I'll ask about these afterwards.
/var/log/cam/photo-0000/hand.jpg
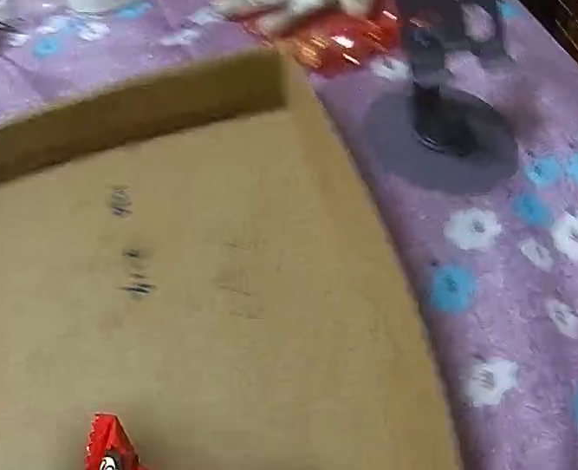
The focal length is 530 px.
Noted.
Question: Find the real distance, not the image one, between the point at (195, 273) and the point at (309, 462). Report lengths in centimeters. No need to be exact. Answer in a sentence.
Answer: distance from the point at (195, 273) to the point at (309, 462) is roughly 9 cm

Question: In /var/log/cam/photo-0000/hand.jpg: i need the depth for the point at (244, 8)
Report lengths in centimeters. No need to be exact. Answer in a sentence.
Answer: The point at (244, 8) is at a depth of 35 cm.

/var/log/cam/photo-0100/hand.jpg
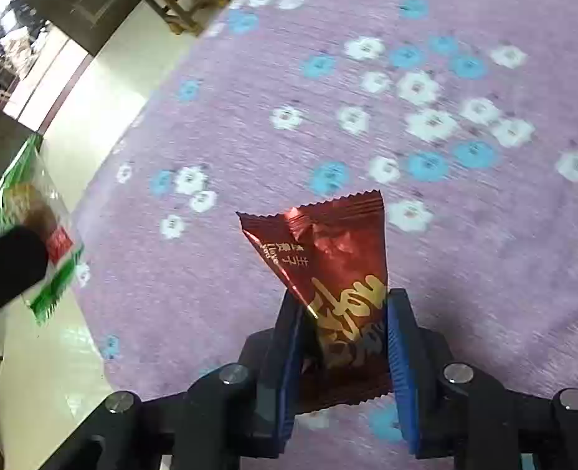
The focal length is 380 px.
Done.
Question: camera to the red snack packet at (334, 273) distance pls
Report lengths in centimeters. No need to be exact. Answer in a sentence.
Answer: In camera coordinates, the red snack packet at (334, 273) has a depth of 11 cm.

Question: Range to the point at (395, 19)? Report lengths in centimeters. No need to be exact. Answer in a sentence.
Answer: The depth of the point at (395, 19) is 23 cm.

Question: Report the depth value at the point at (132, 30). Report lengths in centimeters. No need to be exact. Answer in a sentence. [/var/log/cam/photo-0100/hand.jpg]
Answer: Measured from the camera, the point at (132, 30) is 230 cm away.

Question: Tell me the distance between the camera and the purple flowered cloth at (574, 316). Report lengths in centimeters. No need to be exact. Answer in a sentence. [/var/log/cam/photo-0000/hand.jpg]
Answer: The z-distance from the camera to the purple flowered cloth at (574, 316) is 21 cm.

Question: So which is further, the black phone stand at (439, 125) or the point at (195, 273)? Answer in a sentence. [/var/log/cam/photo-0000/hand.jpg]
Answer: Of the black phone stand at (439, 125) and the point at (195, 273), the one with the larger depth is the black phone stand at (439, 125).

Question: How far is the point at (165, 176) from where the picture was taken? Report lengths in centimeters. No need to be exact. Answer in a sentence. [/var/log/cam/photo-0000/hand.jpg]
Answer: The point at (165, 176) appears at a camera distance of 27 cm.

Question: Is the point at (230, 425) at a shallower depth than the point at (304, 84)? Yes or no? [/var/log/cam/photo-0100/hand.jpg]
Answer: Yes.

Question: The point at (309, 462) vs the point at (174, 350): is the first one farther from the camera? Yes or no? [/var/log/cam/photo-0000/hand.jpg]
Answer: No.

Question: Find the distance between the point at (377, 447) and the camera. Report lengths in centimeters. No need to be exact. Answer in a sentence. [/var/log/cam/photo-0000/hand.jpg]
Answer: The point at (377, 447) has a depth from the camera of 18 cm.

